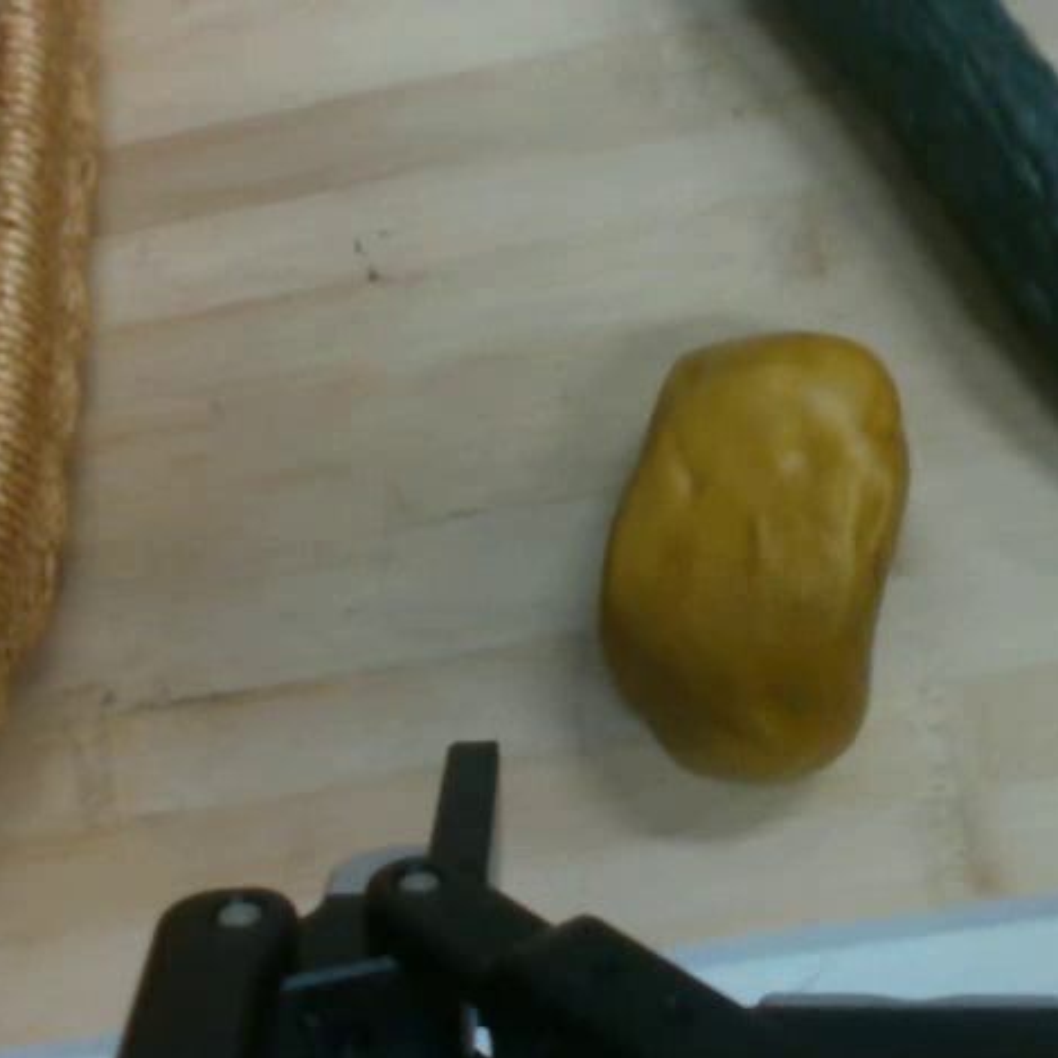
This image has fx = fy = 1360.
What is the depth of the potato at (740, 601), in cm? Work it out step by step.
Real size ≈ 9.0 cm
Opposite edges: (707, 776), (792, 333)
Apparent size = sqrt((792 - 707)^2 + (776 - 333)^2) = 451 px
Depth = focal length * real size / apparent size = 1360 * 9.0 / 451 = 27.1 cm
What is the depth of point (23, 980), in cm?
31.1
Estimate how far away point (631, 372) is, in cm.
31.6
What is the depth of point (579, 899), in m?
0.30
